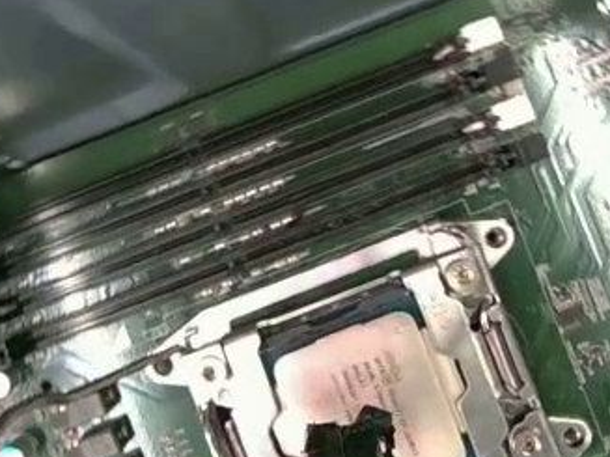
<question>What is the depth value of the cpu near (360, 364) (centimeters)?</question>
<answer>19.2 cm</answer>
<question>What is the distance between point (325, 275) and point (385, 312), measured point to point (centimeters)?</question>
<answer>1.8 cm</answer>
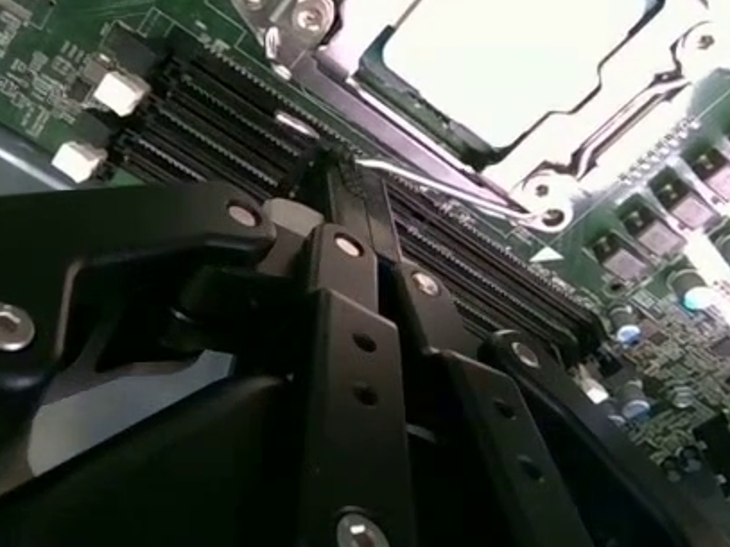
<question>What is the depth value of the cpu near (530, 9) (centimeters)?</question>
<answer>14.7 cm</answer>
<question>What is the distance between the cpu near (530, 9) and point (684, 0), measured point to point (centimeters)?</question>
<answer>3.2 cm</answer>
